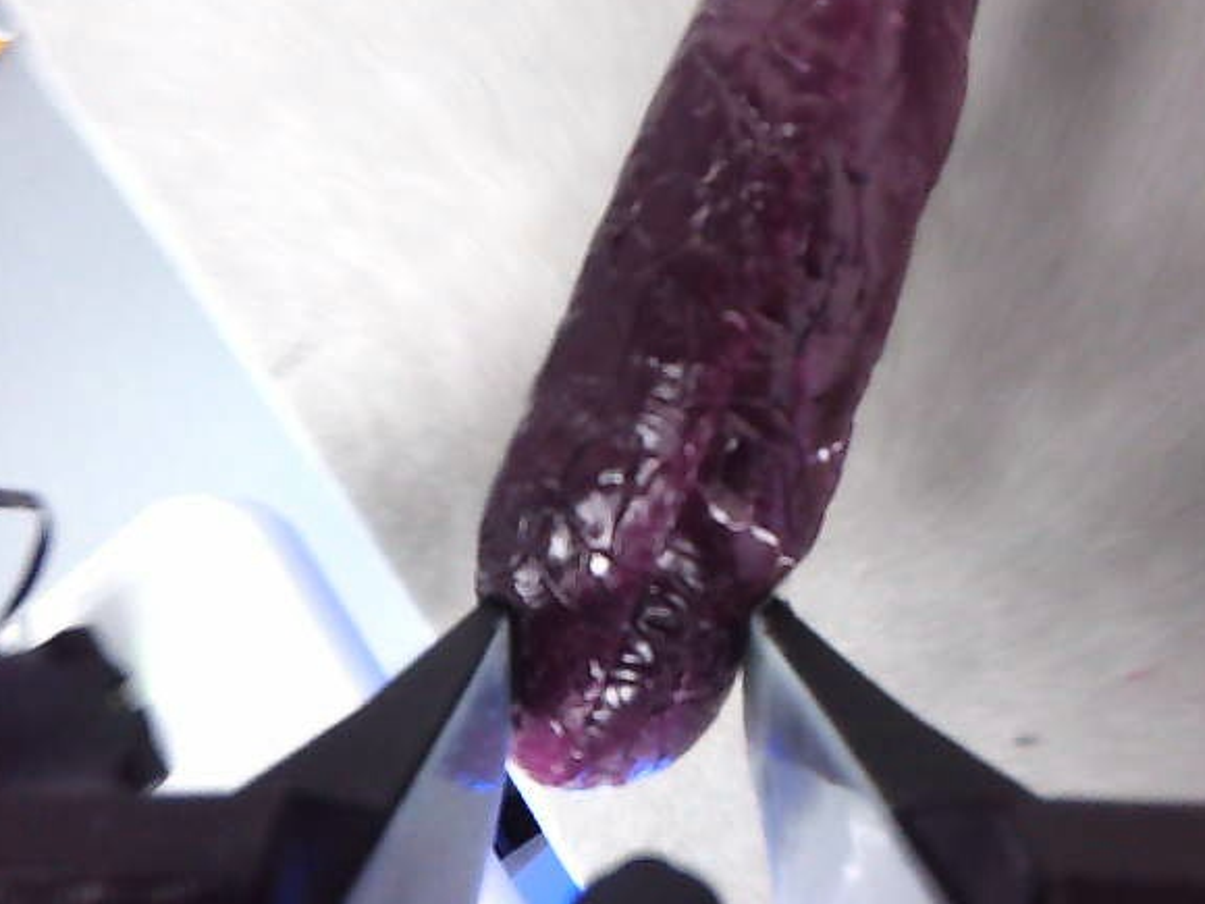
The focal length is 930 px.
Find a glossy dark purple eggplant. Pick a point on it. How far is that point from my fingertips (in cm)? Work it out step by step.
Where the fingertips would meet: at (632, 615), depth ≈ 13.4 cm
Glossy dark purple eggplant: at (742, 354), depth ≈ 11.3 cm
Forward = object depth − fingertip depth = 11.3 − 13.4 = -2.1 cm
Right of the fingertips ≈ 1.3 cm
Down from the fingertips ≈ -3.6 cm
Total distance = √(forward² + right² + down²) = √((-2.1)² + 1.3² + (-3.6)²) = 4.4 cm
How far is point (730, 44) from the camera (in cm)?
12.0
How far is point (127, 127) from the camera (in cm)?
29.6
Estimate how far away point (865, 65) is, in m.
0.116
